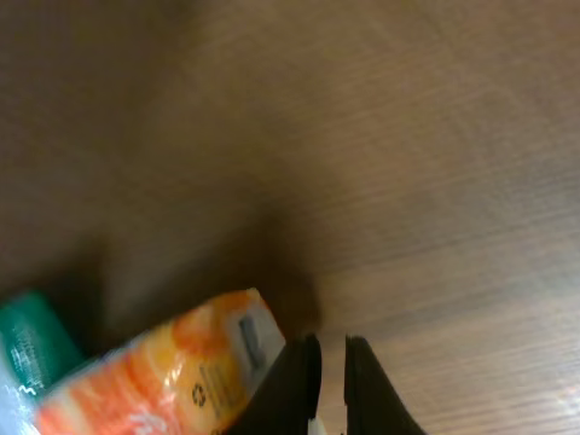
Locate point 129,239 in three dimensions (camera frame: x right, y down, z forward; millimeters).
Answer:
(-52, 7, 132)

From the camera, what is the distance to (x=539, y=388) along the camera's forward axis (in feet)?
0.34

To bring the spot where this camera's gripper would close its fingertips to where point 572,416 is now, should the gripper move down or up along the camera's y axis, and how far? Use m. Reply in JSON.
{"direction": "down", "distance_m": 0.021}

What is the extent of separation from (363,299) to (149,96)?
9.1 centimetres

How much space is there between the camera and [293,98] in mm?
114

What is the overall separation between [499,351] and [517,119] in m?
0.07

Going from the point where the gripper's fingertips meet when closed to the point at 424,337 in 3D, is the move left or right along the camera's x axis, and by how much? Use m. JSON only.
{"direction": "right", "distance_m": 0.032}

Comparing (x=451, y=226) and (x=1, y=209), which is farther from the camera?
(x=1, y=209)

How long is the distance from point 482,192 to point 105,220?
0.386ft

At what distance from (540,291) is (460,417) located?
0.04 metres

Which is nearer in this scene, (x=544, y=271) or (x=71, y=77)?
(x=544, y=271)

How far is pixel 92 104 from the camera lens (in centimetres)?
13.1

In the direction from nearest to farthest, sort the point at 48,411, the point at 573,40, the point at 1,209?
1. the point at 573,40
2. the point at 48,411
3. the point at 1,209

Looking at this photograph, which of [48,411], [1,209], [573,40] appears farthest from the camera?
[1,209]

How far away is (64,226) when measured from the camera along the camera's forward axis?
0.454 feet

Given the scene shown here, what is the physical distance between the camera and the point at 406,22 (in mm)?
104

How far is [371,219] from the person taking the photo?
0.11 m

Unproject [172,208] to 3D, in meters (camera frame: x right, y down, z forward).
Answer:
(-0.037, -0.003, 0.127)

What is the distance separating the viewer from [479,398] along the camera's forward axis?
0.358ft

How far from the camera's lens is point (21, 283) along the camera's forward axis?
0.476ft

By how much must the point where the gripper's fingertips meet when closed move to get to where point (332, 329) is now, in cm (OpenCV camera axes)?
(0.6, -0.1, 2.3)

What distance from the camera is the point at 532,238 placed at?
0.333 ft

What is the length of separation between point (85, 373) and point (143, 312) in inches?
0.92

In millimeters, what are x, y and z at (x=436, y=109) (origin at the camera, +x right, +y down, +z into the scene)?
(40, -30, 105)

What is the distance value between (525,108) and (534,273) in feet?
0.15

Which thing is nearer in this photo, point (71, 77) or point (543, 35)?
point (543, 35)

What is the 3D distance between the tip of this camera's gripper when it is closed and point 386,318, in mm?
29
